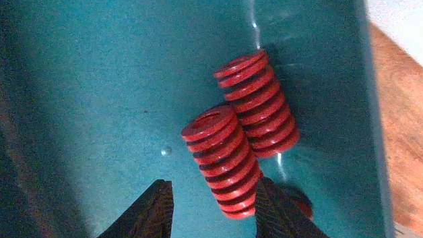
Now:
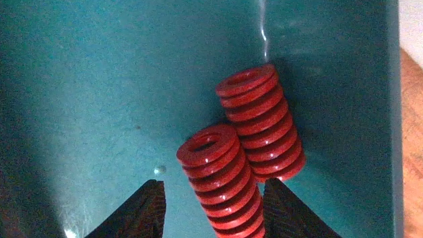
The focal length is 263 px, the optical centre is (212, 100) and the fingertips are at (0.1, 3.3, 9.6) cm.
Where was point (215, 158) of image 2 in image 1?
[215, 131]
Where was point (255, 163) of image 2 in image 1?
[252, 138]
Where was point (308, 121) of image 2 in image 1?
[299, 98]
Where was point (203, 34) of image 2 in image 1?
[200, 25]
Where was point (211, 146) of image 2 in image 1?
[211, 124]
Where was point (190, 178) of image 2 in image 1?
[194, 153]
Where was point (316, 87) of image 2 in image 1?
[303, 69]
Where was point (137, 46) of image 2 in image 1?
[141, 39]
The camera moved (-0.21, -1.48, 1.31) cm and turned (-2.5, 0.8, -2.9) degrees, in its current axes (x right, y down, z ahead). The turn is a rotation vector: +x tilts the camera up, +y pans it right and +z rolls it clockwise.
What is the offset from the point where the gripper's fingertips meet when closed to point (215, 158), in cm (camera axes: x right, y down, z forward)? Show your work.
Same point in image 1: (215, 131)
Lens distortion: small
Without the rotation = (215, 131) rotated by (2.5, -0.8, 2.9) degrees = (210, 119)
Parallax in y = 119 − 158 = -39 px
Pixels from centre = 119 − 100 = 19 px
Depth = (focal length × move down − pixels from centre × move ahead) ÷ parallax = (263 × (-1.48) − 19 × 1.31) ÷ (-39) = (-389.24 − 24.89) ÷ (-39) = -414.13 ÷ (-39) = 10.6 cm
Right of the camera = (x − centre x) × depth ÷ focal length = (215 − 212) × 10.6 ÷ 263 = 0.1 cm
Down from the camera = (y − centre y) × depth ÷ focal length = (158 − 100) × 10.6 ÷ 263 = 2.3 cm
From the fingertips = (right, down, depth) − fingertips = (0.1, 2.3, 10.6) − (0.1, 3.3, 9.6) = (0.0, -1.0, 1.0) cm
Between the fingers? maybe
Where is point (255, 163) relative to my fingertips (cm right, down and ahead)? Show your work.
Same point in image 1: (252, 138)
Lens distortion: small
Without the rotation = (252, 138) rotated by (2.5, -0.8, 2.9) degrees = (246, 128)
Parallax in y = 128 − 163 = -35 px
Pixels from centre = 128 − 100 = 28 px
Depth = (focal length × move down − pixels from centre × move ahead) ÷ parallax = (263 × (-1.48) − 28 × 1.31) ÷ (-35) = (-389.24 − 36.68) ÷ (-35) = -425.92 ÷ (-35) = 12.2 cm
Right of the camera = (x − centre x) × depth ÷ focal length = (255 − 212) × 12.2 ÷ 263 = 2.0 cm
Down from the camera = (y − centre y) × depth ÷ focal length = (163 − 100) × 12.2 ÷ 263 = 2.9 cm
From the fingertips = (right, down, depth) − fingertips = (2.0, 2.9, 12.2) − (0.1, 3.3, 9.6) = (1.9, -0.4, 2.6) cm
Between the fingers? no
